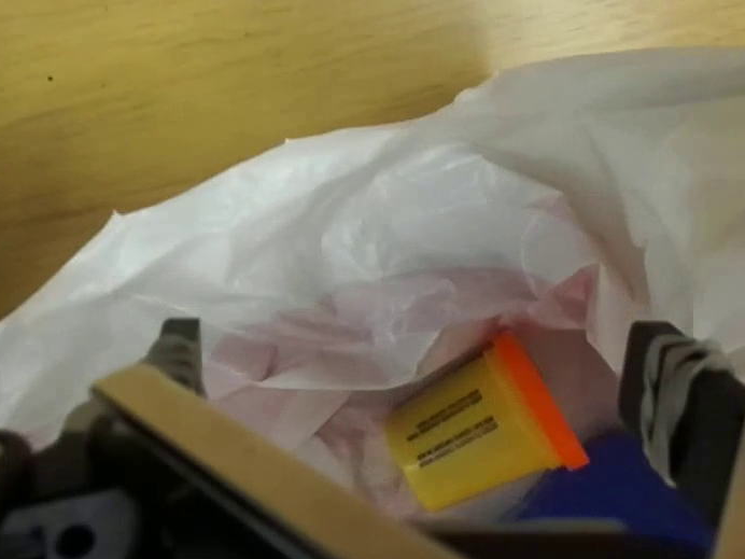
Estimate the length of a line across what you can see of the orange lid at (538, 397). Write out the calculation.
Physical size ≈ 4.7 cm
Edge pixels: (498, 333), (581, 466)
Size in pixels = √((581 − 498)² + (466 − 333)²) = 157 px
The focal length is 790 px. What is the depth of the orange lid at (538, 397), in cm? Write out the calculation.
Distance from the camera = focal length × physical size / size in pixels = 790 × 4.7 / 157 = 23.6 cm
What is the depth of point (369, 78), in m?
0.261
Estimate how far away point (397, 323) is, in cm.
25.8
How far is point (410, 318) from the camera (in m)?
0.258
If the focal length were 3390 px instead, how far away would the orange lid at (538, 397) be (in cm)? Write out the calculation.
Distance from the camera = focal length × physical size / size in pixels = 3390 × 4.7 / 157 = 101.5 cm
